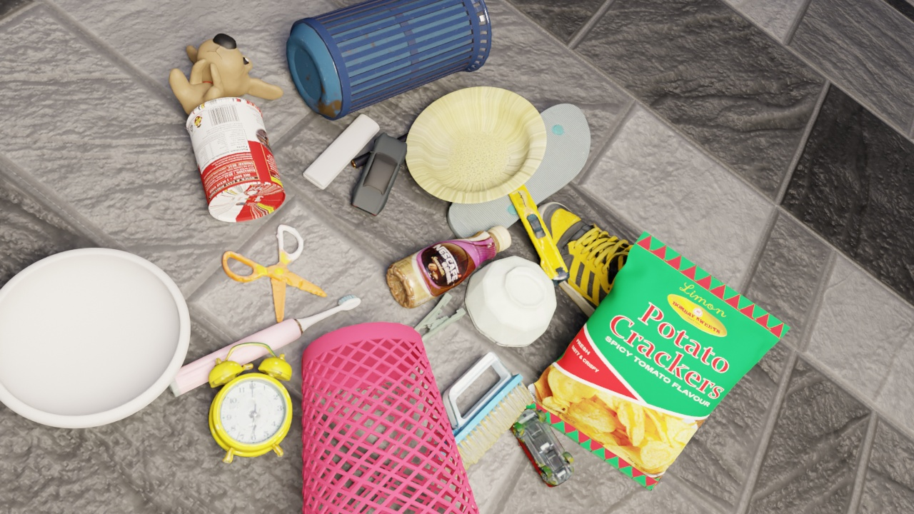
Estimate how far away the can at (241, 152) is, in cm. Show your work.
Opposite edges: (218, 98), (251, 220)
Physical size across the line of sight ≈ 14.6 cm
Apparent size = √((251 − 218)² + (220 − 98)²) = 126 px
Focal length ≈ 660 px
Distance from the camera = focal length × physical size ÷ apparent size = 660 × 14.6 ÷ 126 = 76.5 cm
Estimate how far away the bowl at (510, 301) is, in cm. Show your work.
Opposite edges: (464, 301), (556, 301)
Physical size across the line of sight ≈ 11.5 cm
Apparent size = 556 − 464 = 92 px
Distance from the camera = focal length × physical size ÷ apparent size = 660 × 11.5 ÷ 92 = 82.5 cm
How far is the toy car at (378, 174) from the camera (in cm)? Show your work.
Opposite edges: (388, 135), (357, 208)
Physical size across the line of sight ≈ 10.1 cm
Apparent size = √((388 − 357)² + (208 − 135)²) = 79 px
Distance from the camera = focal length × physical size ÷ apparent size = 660 × 10.1 ÷ 79 = 84.4 cm
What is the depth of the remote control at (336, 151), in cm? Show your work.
Opposite edges: (372, 119), (311, 183)
Physical size across the line of sight ≈ 11.5 cm
Apparent size = √((372 − 311)² + (183 − 119)²) = 88 px
Distance from the camera = focal length × physical size ÷ apparent size = 660 × 11.5 ÷ 88 = 86.2 cm
